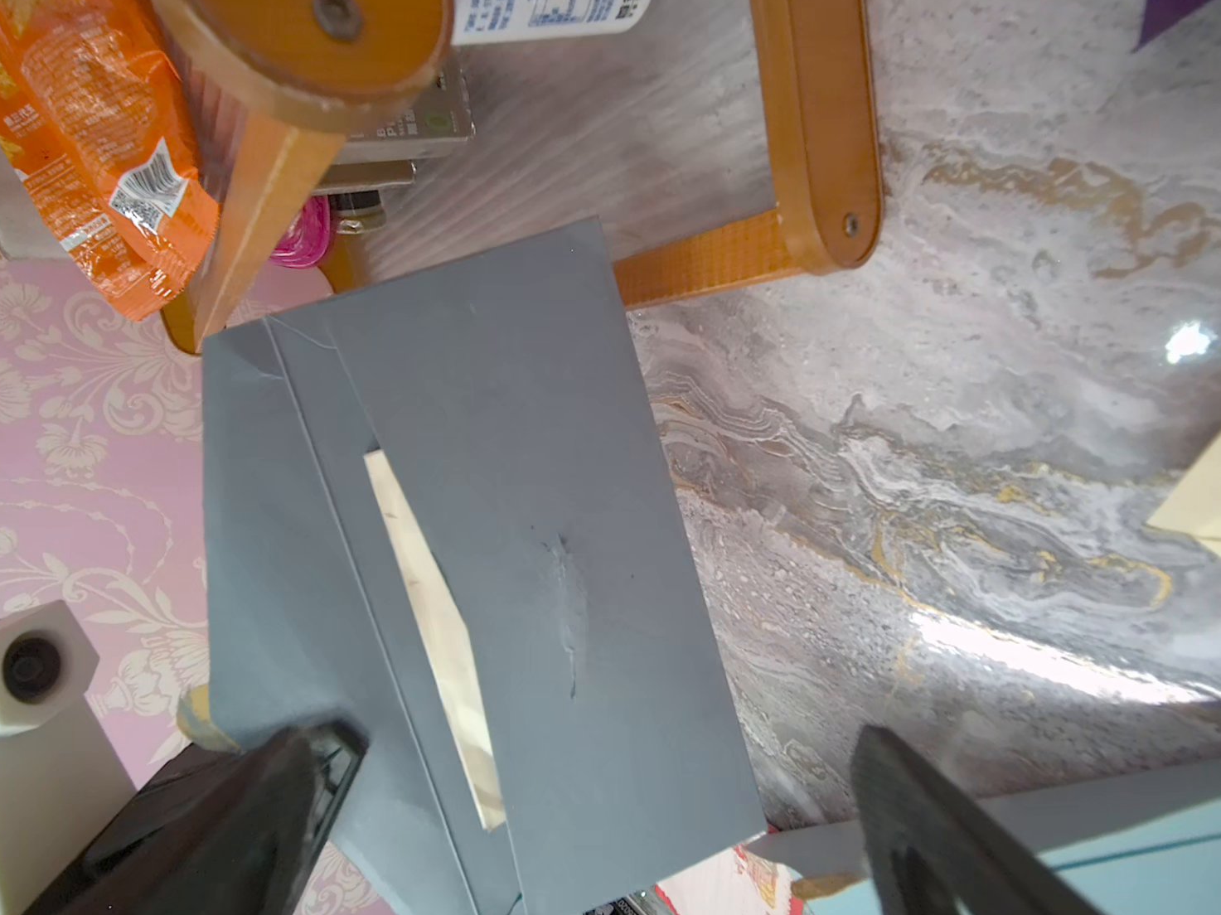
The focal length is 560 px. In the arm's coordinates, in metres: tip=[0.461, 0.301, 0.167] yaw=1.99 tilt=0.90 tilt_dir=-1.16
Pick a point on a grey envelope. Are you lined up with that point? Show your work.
Grey envelope: at (557, 471)
Where the gripper would land if lowered straight down: (954, 477)
Error right in the picture ≈ -0.073 m
Error up in the picture ≈ 0.005 m
Picture right, in the arm's axes = (cos(yaw), sin(yaw)) = (cos(1.99), sin(1.99)) = (-0.407, 0.913)
Picture up, in the arm's axes = (-sin(yaw), cos(yaw)) = (-0.913, -0.407)
Move = error right × picture right + error up × picture up = -0.073 × (-0.407, 0.913) + 0.005 × (-0.913, -0.407) = (0.025, -0.069) m
Target = tip + move = (0.461, 0.301) + (0.025, -0.069) = (0.486, 0.232) m
Length of the move = √(0.025² + (-0.069)²) = 0.073 m
Lined up (within 0.02 m)? 0.073 ≥ 0.02, so no
